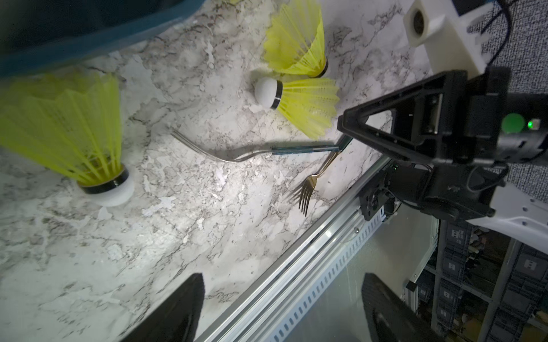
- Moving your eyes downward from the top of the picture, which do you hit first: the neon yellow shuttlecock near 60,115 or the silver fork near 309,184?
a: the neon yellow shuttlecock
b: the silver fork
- a
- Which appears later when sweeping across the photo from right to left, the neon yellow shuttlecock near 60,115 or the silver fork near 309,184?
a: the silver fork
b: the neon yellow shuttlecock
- b
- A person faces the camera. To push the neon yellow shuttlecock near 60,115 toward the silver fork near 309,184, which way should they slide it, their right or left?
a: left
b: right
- a
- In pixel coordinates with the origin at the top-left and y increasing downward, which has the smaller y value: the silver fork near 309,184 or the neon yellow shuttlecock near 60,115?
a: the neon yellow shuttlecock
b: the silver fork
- a
